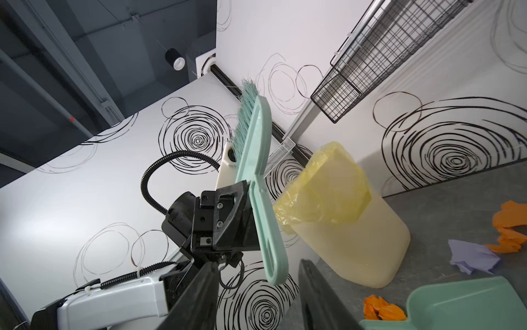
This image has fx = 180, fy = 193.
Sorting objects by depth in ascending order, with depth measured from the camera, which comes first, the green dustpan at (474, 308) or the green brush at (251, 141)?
the green brush

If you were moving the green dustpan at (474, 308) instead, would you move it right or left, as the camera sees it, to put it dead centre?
left

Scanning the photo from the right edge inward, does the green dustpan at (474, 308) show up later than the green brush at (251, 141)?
no

